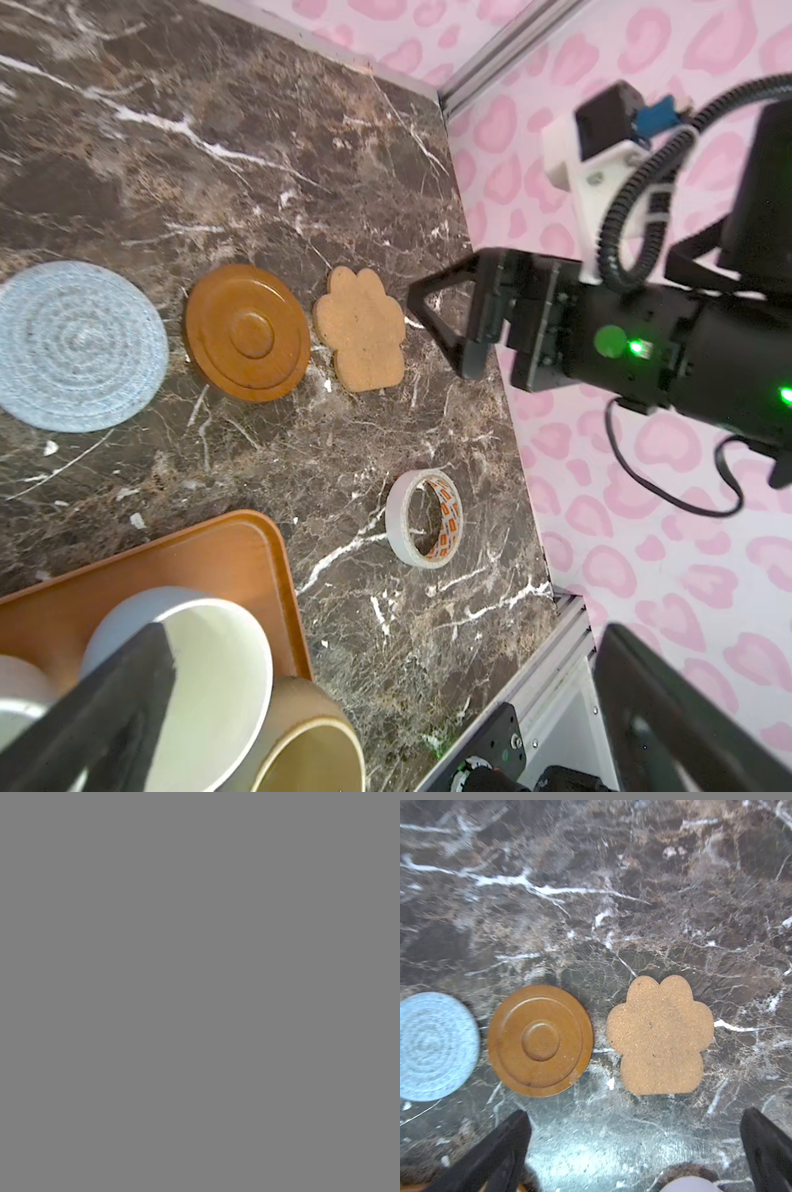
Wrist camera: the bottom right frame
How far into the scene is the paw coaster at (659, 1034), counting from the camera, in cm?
Roughly 23.0 centimetres.
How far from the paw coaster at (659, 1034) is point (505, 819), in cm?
Roughly 28.8 centimetres.
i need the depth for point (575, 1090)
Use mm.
Roughly 248 millimetres.
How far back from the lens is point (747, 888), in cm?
Roughly 23.0 centimetres.
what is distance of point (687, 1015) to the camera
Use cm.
Roughly 22.7 centimetres.
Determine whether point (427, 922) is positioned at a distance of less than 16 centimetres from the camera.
No.
